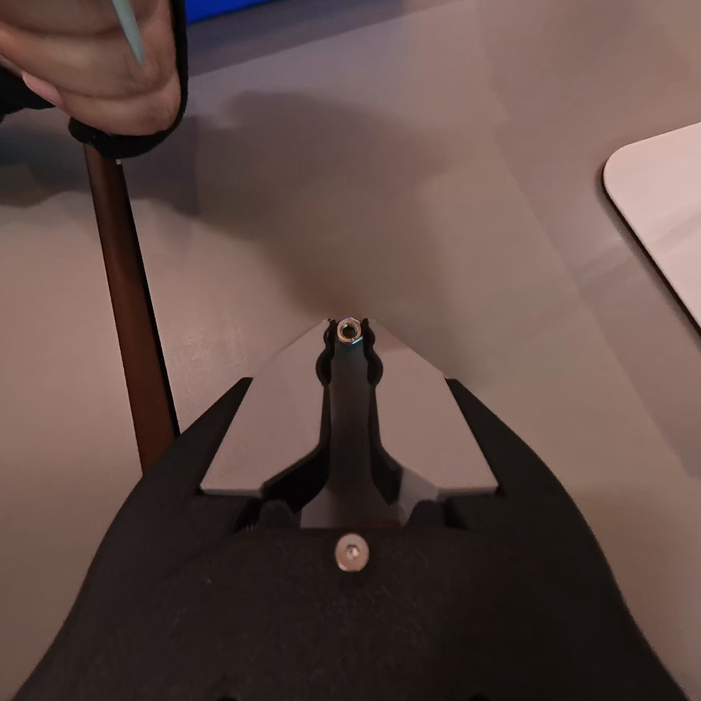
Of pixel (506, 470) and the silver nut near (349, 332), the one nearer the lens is pixel (506, 470).
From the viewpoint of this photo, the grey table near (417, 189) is 0.18 m away.
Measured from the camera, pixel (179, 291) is 0.16 m away.
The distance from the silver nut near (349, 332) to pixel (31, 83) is 0.16 m.
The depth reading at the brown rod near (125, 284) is 0.17 m.
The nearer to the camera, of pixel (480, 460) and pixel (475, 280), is pixel (480, 460).
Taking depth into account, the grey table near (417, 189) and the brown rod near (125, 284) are 0.18 m apart.
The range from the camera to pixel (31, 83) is 0.11 m.
